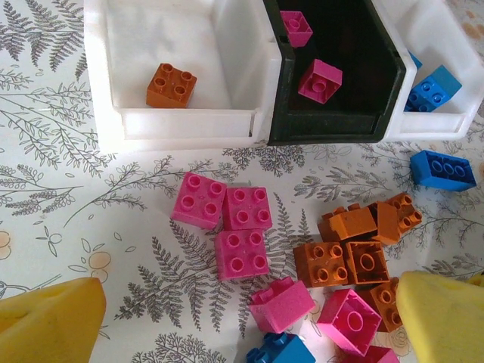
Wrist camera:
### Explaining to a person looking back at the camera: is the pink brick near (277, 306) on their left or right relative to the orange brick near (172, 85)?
Left.

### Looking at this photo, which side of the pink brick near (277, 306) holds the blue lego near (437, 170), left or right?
Right.

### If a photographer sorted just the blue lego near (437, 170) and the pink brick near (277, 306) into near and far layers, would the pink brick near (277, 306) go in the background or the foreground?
The foreground.

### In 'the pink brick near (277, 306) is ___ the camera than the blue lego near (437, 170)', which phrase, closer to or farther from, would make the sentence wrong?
Farther from.

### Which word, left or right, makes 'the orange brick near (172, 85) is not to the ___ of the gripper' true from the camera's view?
Right.

